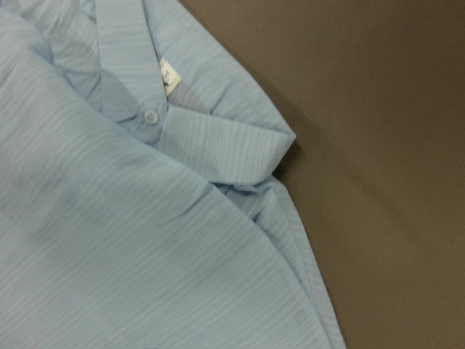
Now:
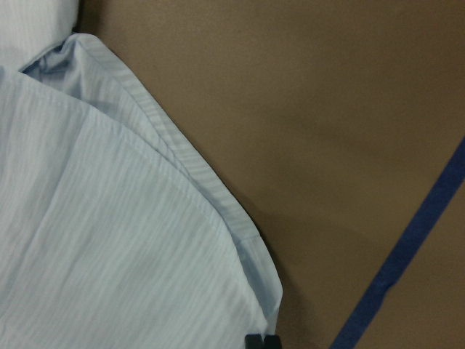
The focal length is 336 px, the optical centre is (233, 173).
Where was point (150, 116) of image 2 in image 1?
[303, 256]
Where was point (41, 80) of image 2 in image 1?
[230, 197]
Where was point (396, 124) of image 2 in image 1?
out of view
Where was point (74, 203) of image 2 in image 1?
[225, 290]
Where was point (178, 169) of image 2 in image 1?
[311, 299]
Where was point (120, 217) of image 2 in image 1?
[257, 313]
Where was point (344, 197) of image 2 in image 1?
out of view
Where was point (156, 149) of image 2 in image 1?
[300, 280]
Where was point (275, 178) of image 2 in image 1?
[377, 332]
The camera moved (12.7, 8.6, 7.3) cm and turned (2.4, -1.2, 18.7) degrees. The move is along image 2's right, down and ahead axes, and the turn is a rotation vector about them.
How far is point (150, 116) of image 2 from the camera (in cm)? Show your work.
Match in image 1: (303, 256)
Lens distortion: small
Without the rotation = (303, 256) rotated by (-2.4, 1.2, -18.7) degrees = (337, 243)
Parallax in x = 337 - 150 = 187 px
Pixels from centre = 337 - 233 = 104 px
Depth = (focal length · move right - pixels from centre · move ahead) / parallax = (336 · 12.7 - 104 · 7.3) / 187 = (4267.2 - 759.2) / 187 = 3508 / 187 = 18.8 cm
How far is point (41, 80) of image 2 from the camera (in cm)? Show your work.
Match in image 1: (230, 197)
Lens distortion: small
Without the rotation = (230, 197) rotated by (-2.4, 1.2, -18.7) degrees = (247, 210)
Parallax in x = 247 - 41 = 206 px
Pixels from centre = 247 - 233 = 14 px
Depth = (focal length · move right - pixels from centre · move ahead) / parallax = (336 · 12.7 - 14 · 7.3) / 206 = (4267.2 - 102.2) / 206 = 4165 / 206 = 20.2 cm
